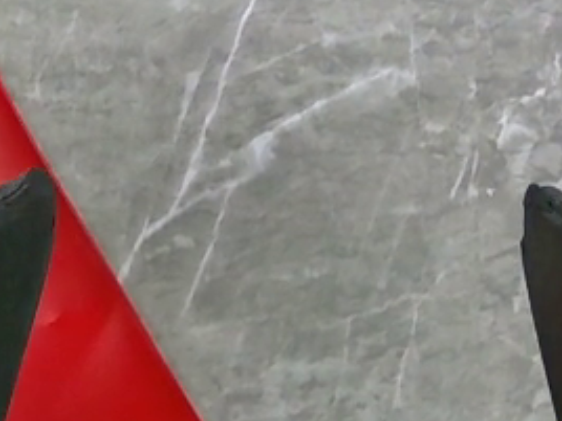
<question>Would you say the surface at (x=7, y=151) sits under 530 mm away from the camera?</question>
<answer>Yep</answer>
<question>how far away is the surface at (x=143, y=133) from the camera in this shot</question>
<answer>14.3 in</answer>
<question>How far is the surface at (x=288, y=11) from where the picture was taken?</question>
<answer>15.5 in</answer>
